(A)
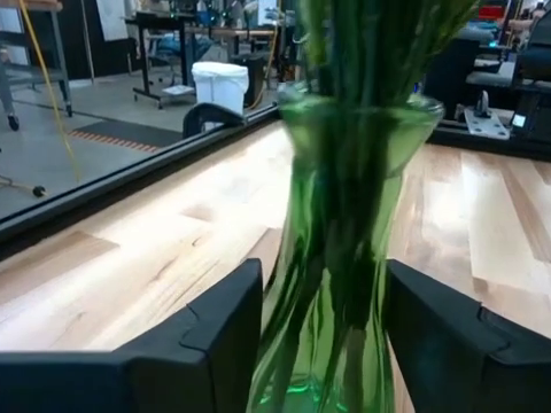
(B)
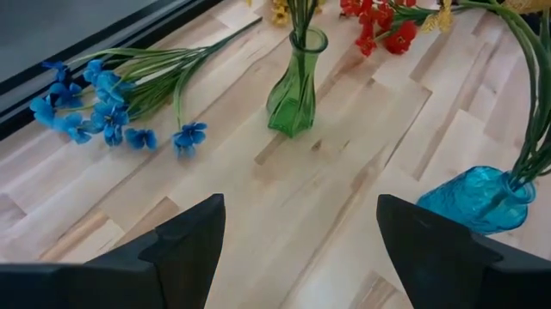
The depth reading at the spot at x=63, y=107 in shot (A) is 3755 mm.
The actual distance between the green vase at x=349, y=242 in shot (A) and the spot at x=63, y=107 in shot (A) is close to 4351 mm.
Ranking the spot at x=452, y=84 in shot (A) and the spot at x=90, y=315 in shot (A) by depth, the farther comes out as the spot at x=452, y=84 in shot (A).
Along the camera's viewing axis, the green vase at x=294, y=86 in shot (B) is 306 mm out.
